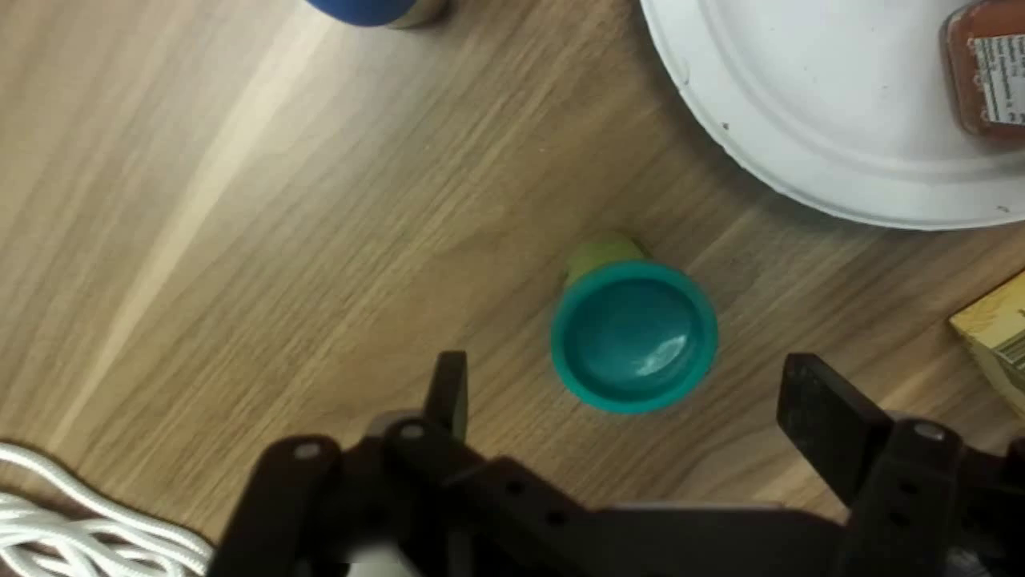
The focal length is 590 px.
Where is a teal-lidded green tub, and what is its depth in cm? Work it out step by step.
Position in the image: (635, 337)
Endpoints: (563, 291), (700, 382)
Size in pixels = sqrt((700 - 563)**2 + (382 - 291)**2) = 164 px
True size ~ 5.2 cm
Depth = focal length * true size / size in pixels = 590 * 5.2 / 164 = 18.7 cm
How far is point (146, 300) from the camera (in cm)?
23.9
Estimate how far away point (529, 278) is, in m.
0.230
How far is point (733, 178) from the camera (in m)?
0.212
